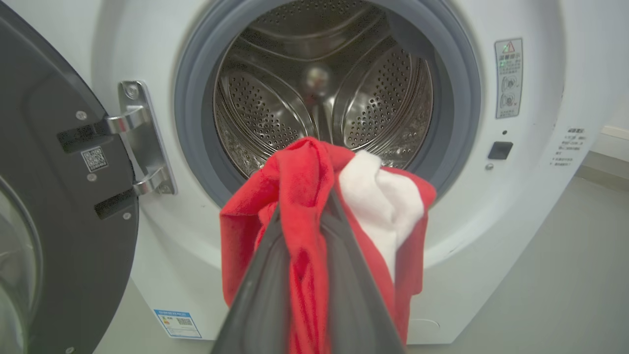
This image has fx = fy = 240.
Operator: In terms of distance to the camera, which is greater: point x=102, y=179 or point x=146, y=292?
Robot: point x=146, y=292
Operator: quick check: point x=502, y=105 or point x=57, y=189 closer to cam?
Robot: point x=57, y=189
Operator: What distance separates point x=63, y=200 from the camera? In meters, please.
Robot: 0.203
